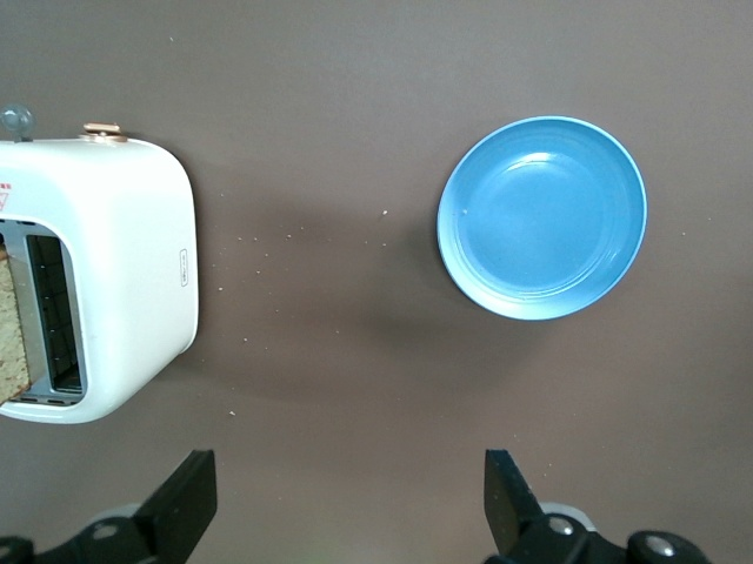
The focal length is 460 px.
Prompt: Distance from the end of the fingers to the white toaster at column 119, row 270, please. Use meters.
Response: 0.272 m.

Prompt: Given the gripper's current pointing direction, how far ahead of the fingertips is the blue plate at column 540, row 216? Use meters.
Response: 0.301 m.

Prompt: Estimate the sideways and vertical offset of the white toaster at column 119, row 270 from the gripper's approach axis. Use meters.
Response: Left 0.189 m and up 0.058 m.

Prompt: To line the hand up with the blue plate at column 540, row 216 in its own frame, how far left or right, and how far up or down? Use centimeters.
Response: Right 17.0 cm and up 10.6 cm.

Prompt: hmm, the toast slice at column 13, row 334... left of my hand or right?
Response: Left.

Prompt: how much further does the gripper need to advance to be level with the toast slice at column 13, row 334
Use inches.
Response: 7.1 in.

